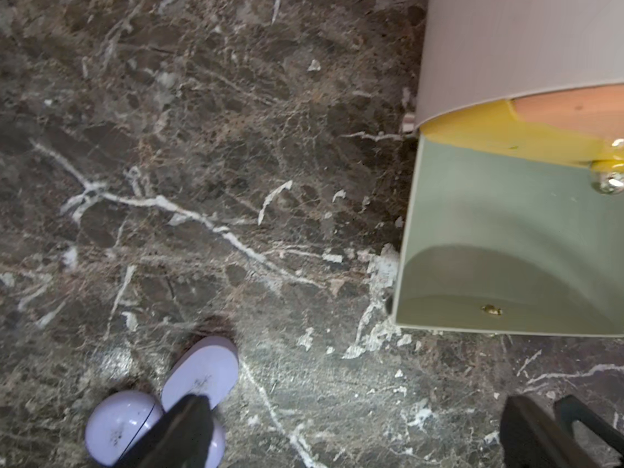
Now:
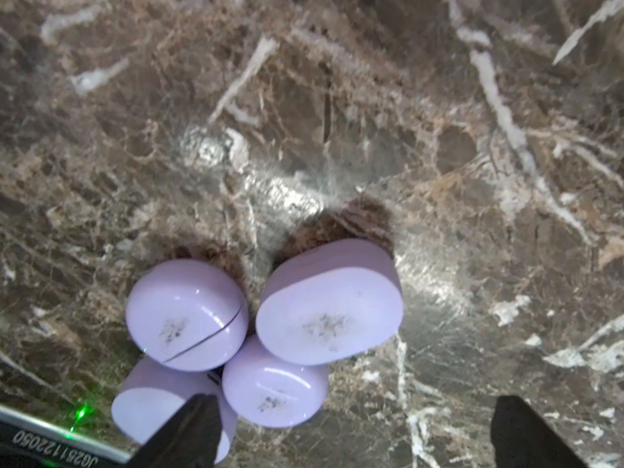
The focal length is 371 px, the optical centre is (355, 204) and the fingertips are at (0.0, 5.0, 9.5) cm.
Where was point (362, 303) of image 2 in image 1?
[215, 365]
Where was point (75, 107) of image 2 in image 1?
[38, 336]
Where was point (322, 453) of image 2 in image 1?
out of view
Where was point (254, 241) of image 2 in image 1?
[153, 365]
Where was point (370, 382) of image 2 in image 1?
[255, 424]
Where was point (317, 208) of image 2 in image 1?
[181, 331]
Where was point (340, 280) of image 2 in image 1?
[198, 357]
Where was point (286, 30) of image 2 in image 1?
[138, 259]
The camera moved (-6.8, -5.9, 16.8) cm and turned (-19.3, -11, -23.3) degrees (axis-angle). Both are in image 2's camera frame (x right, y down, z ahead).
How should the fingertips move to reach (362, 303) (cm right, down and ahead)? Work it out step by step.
In image 1: (215, 365)
Lens distortion: small, but non-square pixels can throw off triangulation
Depth by eye ≈ 13.6 cm
Right of the camera ≈ 0.3 cm
Down from the camera ≈ 3.4 cm
From the fingertips = (right, down, depth) - fingertips = (0.3, 3.4, 13.6) - (0.0, 5.0, 9.5) = (0.3, -1.6, 4.1) cm
Would the fingertips close on that exact spot? no
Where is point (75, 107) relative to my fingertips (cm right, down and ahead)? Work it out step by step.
In image 1: (38, 336)
Lens distortion: small
Without the rotation = (38, 336) rotated by (19.3, 11, 23.3) degrees = (147, 98)
Parallax in x = 147 - 75 = 72 px
Pixels from centre = 147 - 355 = -208 px
Depth = (focal length * move right - pixels from centre * move ahead) / parallax = (371 * (-6.8) - (-208) * 16.8) / 72 = (-2522.8 - (-3494.4)) / 72 = 971.6 / 72 = 13.5 cm
Right of the camera ≈ -10.2 cm
Down from the camera ≈ -3.3 cm
From the fingertips = (right, down, depth) - fingertips = (-10.2, -3.3, 13.5) - (0.0, 5.0, 9.5) = (-10.2, -8.3, 4.0) cm
Would the fingertips close on that exact spot? no
